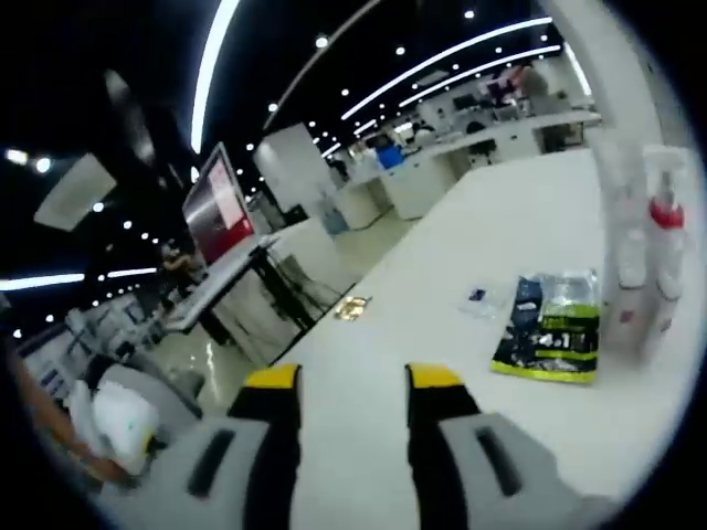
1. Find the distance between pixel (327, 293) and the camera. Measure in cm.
approx. 206.2 centimeters
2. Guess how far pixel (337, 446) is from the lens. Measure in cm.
approx. 18.8 centimeters
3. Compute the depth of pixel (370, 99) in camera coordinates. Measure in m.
approx. 4.518 meters
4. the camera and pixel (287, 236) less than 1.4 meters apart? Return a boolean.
false
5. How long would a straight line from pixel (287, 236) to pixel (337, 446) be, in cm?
approx. 179.6 centimeters
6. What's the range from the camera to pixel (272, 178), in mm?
approx. 4323 millimeters
